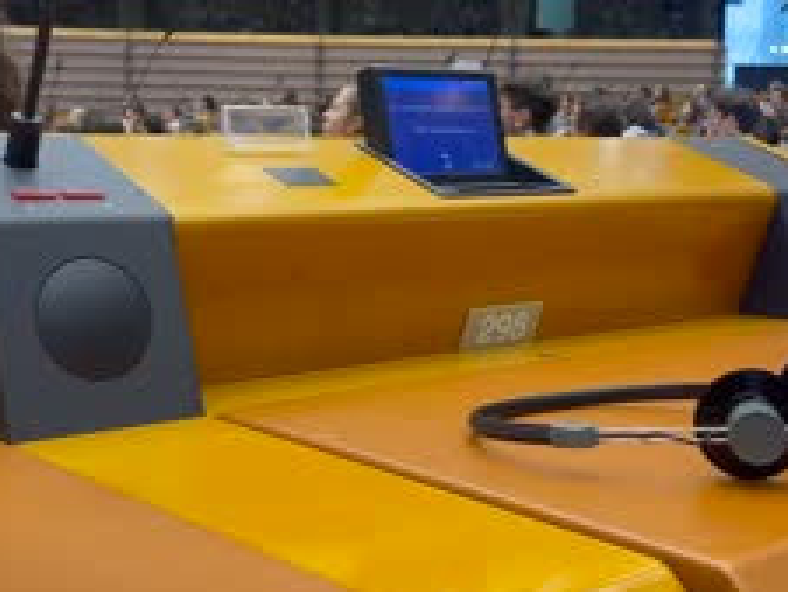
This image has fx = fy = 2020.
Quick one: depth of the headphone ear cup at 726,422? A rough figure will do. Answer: 969 mm
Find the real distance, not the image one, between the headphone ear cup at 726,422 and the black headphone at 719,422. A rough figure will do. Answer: 11 mm
